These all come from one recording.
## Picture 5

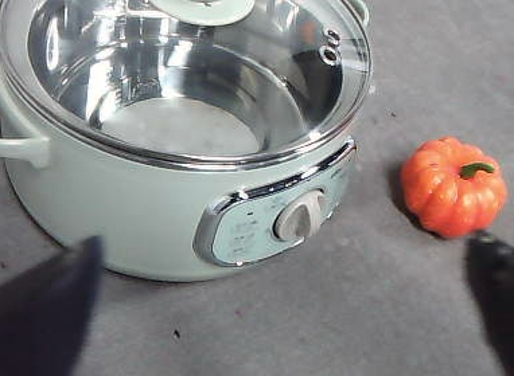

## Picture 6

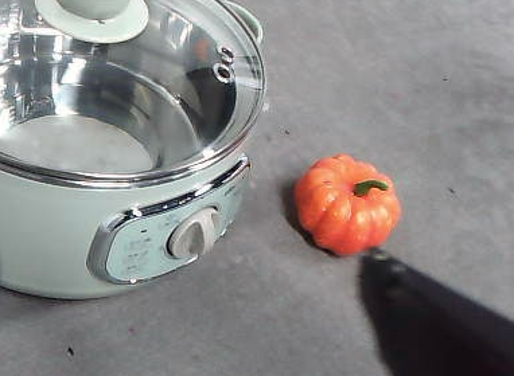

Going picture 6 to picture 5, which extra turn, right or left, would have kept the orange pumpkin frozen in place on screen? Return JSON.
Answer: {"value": "right"}
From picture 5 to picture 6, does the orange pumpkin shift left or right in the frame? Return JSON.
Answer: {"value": "left"}
